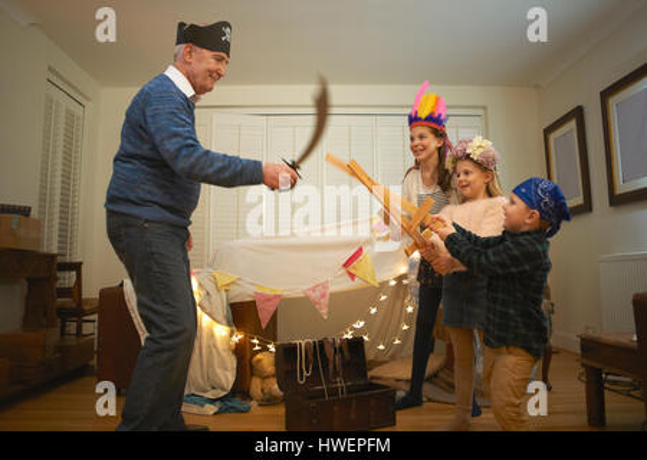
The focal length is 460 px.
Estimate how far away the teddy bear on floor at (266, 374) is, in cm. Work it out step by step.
Opposite edges: (258, 352), (268, 403)
Real size ≈ 29.6 cm
Size in the image = sqrt((268 - 258)^2 + (403 - 352)^2) = 52 px
Distance from the camera = focal length * real size / size in the image = 460 * 29.6 / 52 = 261.8 cm
